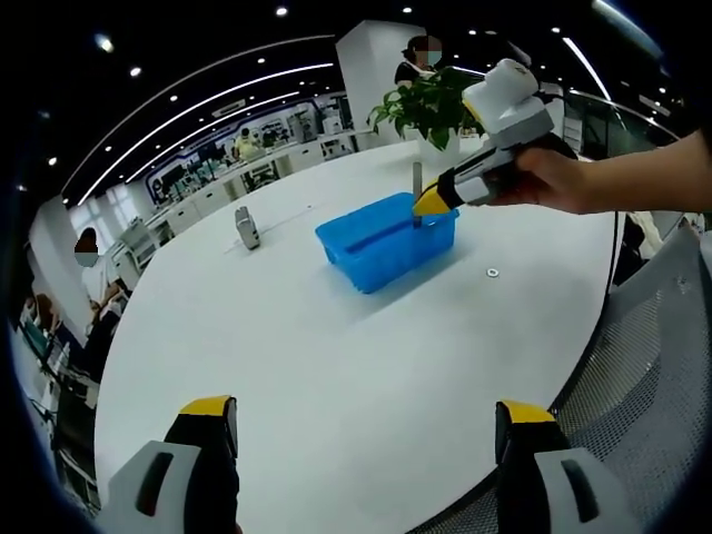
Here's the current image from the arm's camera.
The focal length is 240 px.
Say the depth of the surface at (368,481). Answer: Its depth is about 131 mm.
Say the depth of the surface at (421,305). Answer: Its depth is about 252 mm.
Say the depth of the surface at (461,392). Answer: Its depth is about 172 mm.
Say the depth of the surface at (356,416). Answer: Its depth is about 175 mm.
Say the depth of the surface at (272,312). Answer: Its depth is about 289 mm.
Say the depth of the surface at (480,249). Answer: Its depth is about 306 mm.
